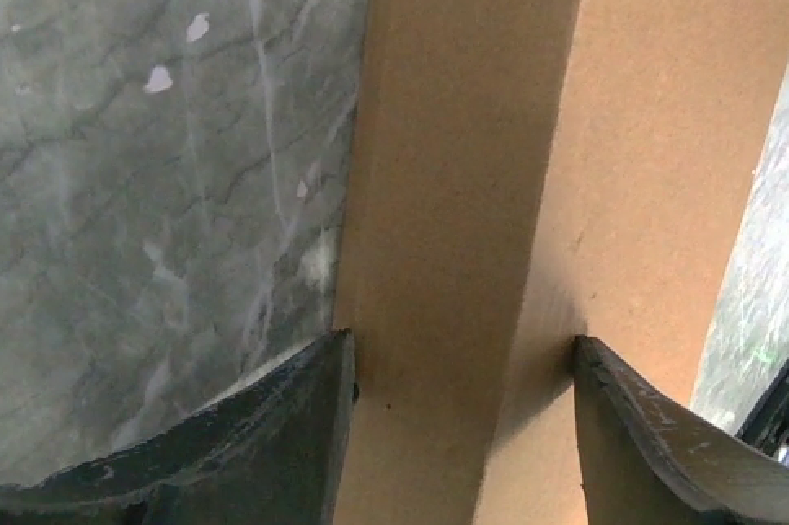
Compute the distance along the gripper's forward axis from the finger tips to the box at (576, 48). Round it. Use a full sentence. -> In the pointing direction, the distance still to close between the jaws and the box is 1 cm.
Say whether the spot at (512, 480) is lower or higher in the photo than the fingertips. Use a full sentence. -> The spot at (512, 480) is lower in the photo.
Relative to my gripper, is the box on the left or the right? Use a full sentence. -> To reach the box, the hand has to go right.
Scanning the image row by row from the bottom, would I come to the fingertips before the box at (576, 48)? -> Yes.
